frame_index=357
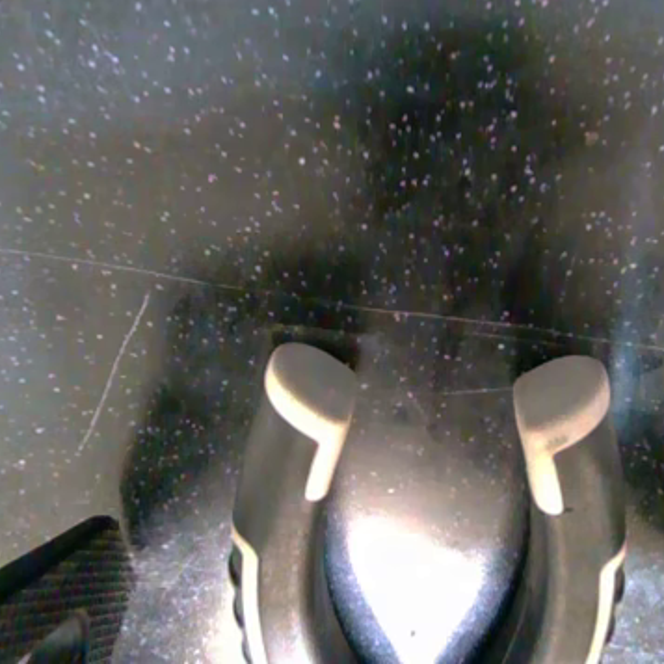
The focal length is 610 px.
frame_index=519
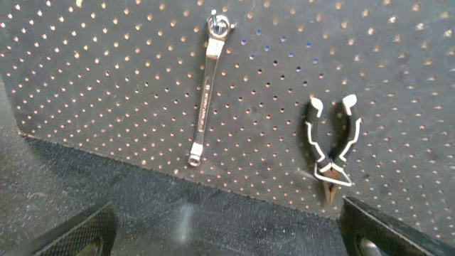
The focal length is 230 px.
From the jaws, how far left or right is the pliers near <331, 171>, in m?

0.125 m right.

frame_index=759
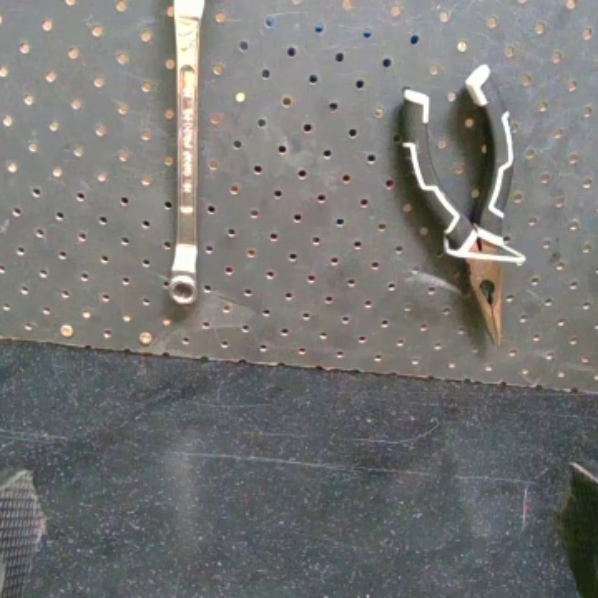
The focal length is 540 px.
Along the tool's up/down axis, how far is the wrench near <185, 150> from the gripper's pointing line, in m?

0.016 m up.

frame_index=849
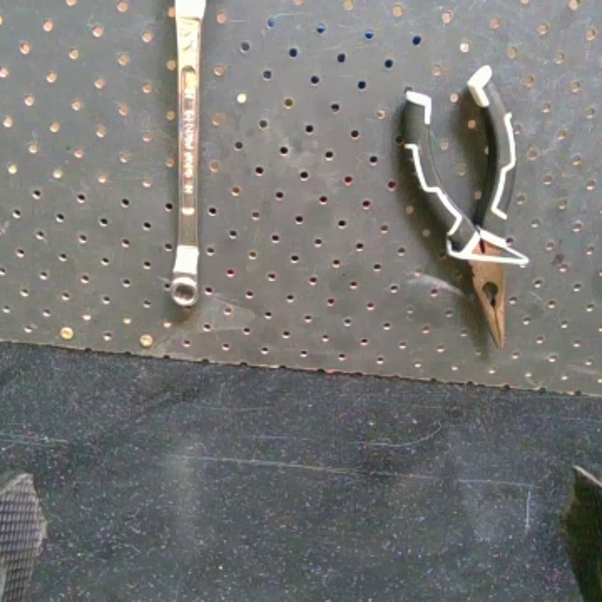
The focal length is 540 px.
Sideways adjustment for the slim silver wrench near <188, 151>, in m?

0.070 m left.

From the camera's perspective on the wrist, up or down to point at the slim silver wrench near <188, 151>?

Up.

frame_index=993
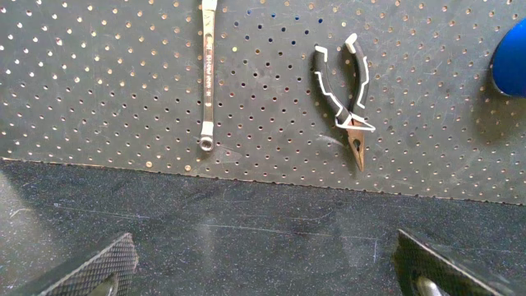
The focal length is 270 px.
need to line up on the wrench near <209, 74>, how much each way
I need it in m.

0.069 m left / 0.016 m up.

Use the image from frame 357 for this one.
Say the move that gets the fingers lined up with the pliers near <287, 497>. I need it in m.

0.014 m left / 0.023 m up.

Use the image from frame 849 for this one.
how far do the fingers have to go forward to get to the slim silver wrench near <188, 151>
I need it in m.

~0.228 m.

